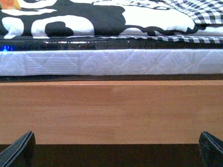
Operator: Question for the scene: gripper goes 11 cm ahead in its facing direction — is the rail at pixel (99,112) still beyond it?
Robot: yes
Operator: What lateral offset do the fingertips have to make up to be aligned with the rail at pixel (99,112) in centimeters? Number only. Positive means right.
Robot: -0.7
